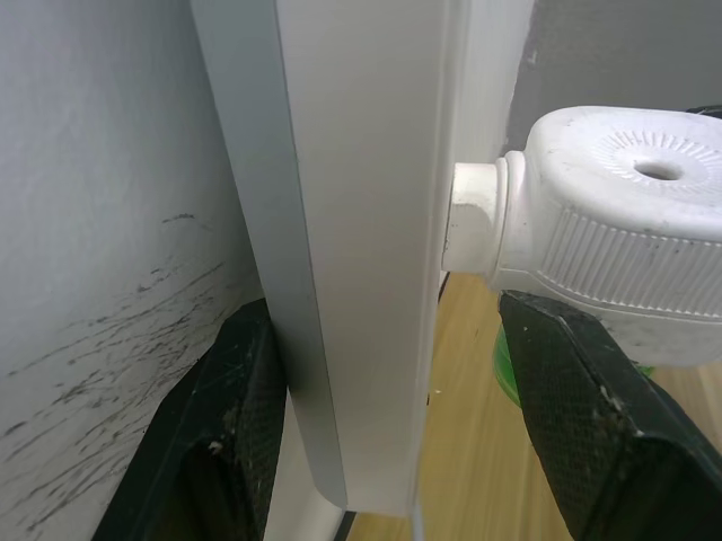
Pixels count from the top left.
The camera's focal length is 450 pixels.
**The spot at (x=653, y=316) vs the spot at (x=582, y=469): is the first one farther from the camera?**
yes

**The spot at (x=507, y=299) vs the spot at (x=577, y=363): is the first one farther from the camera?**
yes

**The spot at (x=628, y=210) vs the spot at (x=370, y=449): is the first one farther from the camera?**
no

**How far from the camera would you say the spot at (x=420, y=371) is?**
83 millimetres

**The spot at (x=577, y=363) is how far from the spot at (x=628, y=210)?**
32 millimetres

